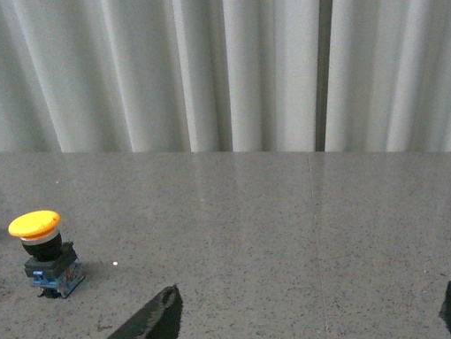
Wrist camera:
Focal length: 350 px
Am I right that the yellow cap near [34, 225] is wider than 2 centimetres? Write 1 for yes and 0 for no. 1
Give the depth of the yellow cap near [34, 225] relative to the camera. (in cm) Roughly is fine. roughly 30 centimetres
